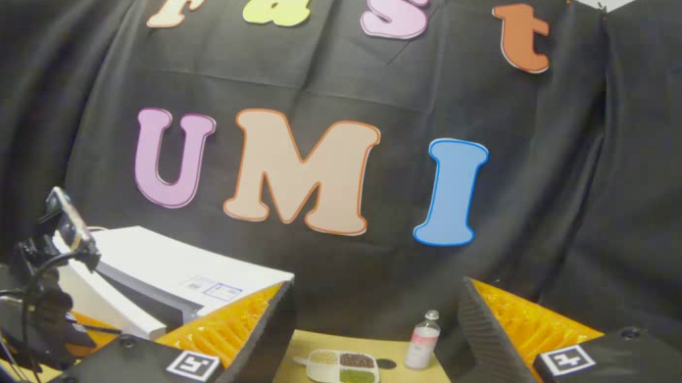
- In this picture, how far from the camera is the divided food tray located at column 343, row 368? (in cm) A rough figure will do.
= 60
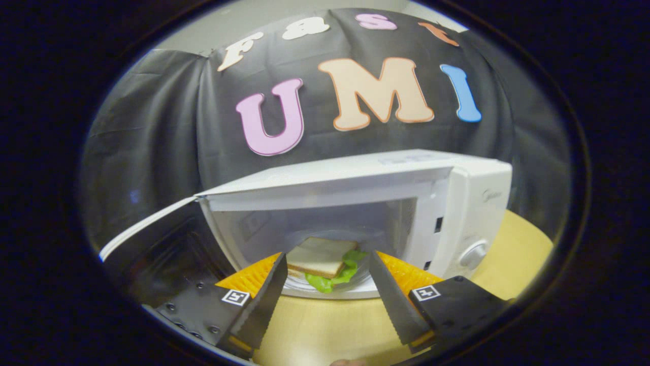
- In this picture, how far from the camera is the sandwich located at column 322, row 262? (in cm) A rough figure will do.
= 24
